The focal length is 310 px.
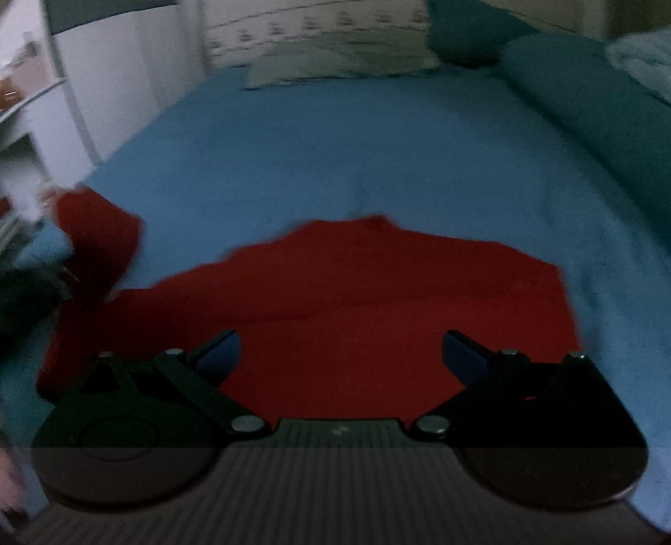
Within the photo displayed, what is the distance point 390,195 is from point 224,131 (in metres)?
0.473

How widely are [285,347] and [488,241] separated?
0.767ft

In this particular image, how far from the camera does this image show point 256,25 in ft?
3.145

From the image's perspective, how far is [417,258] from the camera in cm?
30.0

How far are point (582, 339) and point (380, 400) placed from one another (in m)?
0.189

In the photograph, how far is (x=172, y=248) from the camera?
351mm

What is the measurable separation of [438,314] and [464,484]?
0.715ft

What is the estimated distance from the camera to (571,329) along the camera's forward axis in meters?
0.221

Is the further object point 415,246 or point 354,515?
point 415,246

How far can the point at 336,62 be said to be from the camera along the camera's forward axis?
838mm

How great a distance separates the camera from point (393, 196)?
385 mm

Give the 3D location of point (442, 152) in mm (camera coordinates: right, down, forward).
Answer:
(175, -198, 472)

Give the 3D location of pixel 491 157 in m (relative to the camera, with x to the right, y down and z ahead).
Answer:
(0.256, -0.190, 0.452)

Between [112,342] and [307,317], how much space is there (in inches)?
7.99

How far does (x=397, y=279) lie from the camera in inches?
11.18

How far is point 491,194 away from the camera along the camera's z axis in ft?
1.238

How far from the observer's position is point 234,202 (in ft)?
1.345

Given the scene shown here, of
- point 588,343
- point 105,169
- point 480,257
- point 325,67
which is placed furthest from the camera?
point 325,67

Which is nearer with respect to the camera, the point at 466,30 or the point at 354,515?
the point at 354,515

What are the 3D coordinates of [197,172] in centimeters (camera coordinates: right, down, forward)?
(-24.5, -17.8, 50.3)

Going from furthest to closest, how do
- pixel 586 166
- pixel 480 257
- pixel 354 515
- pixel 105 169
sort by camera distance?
pixel 105 169
pixel 586 166
pixel 480 257
pixel 354 515

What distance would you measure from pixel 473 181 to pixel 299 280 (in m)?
0.284

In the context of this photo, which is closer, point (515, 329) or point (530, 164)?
point (515, 329)
